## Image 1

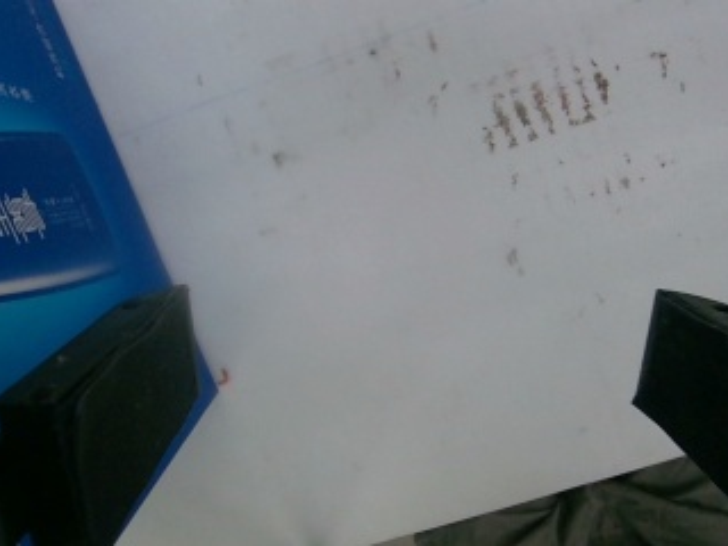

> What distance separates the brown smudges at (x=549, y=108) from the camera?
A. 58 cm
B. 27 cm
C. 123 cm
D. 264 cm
B. 27 cm
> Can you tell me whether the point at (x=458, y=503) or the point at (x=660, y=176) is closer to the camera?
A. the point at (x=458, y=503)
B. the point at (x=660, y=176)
B. the point at (x=660, y=176)
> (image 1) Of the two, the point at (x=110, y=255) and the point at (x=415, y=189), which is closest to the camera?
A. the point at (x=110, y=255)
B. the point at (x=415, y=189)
A. the point at (x=110, y=255)
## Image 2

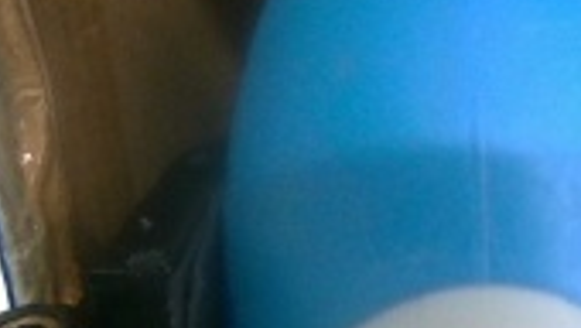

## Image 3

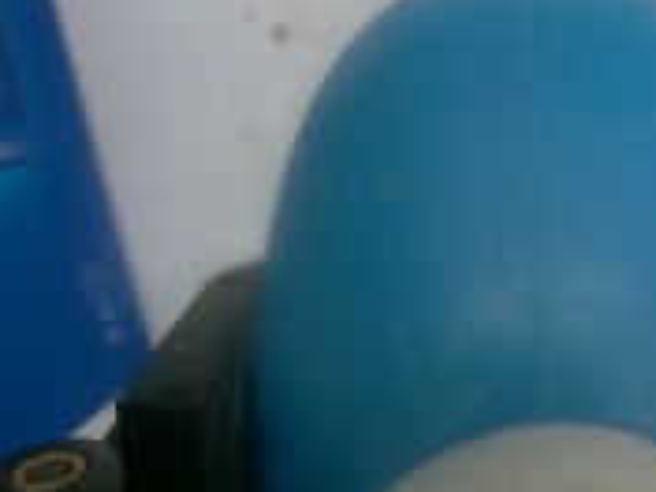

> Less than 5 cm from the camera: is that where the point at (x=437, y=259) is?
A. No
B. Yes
A. No
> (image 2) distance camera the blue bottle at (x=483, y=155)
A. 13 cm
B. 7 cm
B. 7 cm
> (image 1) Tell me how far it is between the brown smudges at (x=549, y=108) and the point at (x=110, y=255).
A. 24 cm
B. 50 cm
A. 24 cm
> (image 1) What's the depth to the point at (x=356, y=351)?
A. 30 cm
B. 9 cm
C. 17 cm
A. 30 cm
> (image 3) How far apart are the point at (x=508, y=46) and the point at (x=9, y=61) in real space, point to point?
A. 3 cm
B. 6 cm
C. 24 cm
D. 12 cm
C. 24 cm
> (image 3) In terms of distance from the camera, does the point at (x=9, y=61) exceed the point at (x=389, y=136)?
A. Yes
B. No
A. Yes
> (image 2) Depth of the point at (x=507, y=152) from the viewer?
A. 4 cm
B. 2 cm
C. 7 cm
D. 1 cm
C. 7 cm
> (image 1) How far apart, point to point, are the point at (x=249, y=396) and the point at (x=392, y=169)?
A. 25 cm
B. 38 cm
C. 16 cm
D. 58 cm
C. 16 cm
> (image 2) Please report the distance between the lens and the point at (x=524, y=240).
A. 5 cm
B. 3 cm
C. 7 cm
C. 7 cm
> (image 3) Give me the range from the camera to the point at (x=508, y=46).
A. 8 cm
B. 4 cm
A. 8 cm
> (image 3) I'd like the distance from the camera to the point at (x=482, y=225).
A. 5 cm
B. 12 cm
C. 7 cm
C. 7 cm
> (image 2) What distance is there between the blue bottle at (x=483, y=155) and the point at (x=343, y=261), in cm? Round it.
2 cm.
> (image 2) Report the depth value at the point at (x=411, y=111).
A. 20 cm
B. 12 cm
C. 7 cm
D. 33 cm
C. 7 cm
